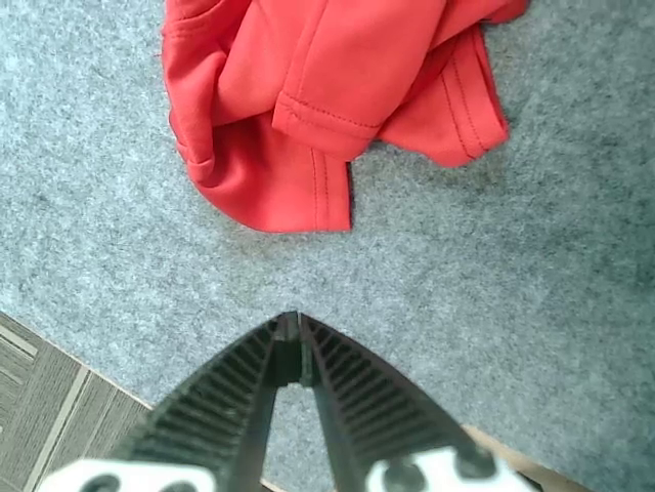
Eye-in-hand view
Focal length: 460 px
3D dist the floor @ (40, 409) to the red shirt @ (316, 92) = 48.5 in
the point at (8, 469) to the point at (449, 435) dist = 57.1 in
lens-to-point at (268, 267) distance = 10.0 in
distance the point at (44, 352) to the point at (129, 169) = 40.7 in
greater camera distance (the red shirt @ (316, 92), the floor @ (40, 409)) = The floor
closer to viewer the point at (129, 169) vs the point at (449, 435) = The point at (449, 435)
